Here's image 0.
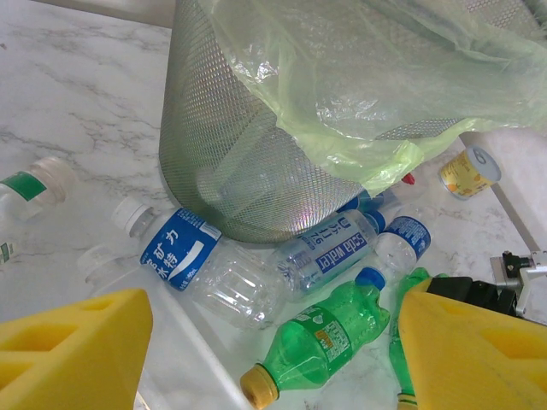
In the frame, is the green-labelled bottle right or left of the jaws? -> Left
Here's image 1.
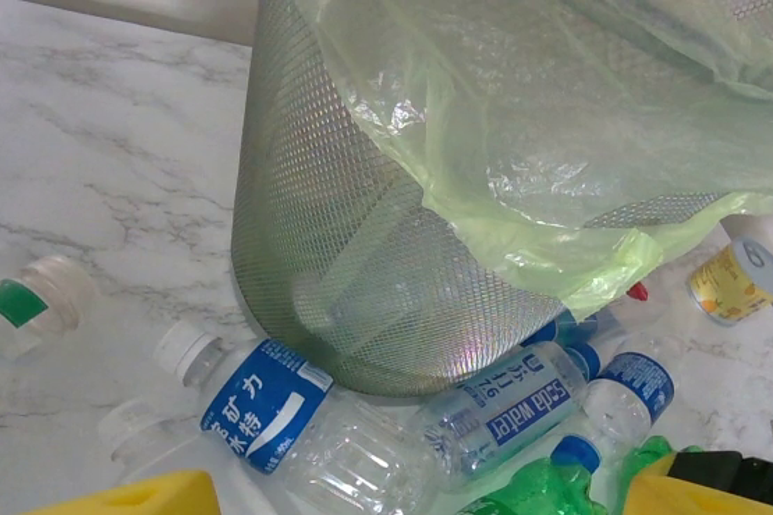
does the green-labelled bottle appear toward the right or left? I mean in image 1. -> Left
